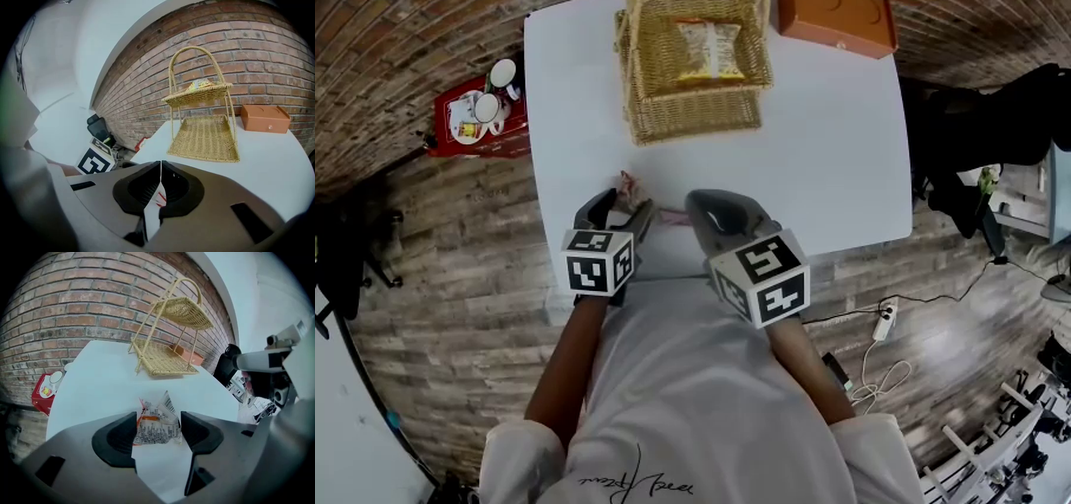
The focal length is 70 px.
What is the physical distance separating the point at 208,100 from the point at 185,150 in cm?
19.2

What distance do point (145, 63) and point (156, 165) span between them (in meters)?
0.619

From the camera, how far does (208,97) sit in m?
0.137

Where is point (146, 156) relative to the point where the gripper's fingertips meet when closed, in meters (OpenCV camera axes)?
(-0.064, 0.097, 0.235)

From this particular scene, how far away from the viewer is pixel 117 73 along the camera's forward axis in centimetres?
62.0

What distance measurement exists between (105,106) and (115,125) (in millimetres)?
410

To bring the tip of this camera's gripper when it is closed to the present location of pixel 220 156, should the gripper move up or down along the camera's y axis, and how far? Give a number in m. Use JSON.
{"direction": "down", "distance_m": 0.044}

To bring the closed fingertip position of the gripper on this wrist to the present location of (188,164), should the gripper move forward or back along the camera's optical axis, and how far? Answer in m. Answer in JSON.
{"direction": "forward", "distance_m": 0.126}

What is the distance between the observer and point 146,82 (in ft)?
1.741

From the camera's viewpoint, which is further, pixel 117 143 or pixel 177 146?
pixel 117 143

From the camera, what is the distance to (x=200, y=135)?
30.5cm

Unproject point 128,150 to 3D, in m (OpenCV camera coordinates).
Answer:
(-0.811, 0.639, 1.722)

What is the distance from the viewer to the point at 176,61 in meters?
0.352

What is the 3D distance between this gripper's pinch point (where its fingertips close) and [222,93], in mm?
174

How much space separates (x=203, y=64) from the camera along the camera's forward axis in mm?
291

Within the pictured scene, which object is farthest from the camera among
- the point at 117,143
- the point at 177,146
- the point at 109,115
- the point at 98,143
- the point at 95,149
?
the point at 117,143

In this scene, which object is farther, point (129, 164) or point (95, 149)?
point (129, 164)

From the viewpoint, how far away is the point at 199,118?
1.215 feet

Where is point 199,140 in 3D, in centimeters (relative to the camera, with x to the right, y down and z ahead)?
(15.9, 6.3, 28.4)

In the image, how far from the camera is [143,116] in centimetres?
76.2

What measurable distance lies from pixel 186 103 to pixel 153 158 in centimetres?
26.4

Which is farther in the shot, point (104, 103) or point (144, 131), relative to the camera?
point (104, 103)

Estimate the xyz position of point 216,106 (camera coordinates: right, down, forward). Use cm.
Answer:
(32.8, -11.4, 37.2)

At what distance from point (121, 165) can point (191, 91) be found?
250 mm

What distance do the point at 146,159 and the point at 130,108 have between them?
65.7 cm

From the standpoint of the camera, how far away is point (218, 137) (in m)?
0.255

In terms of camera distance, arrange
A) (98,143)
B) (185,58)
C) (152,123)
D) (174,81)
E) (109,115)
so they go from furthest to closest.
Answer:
(109,115), (152,123), (185,58), (174,81), (98,143)
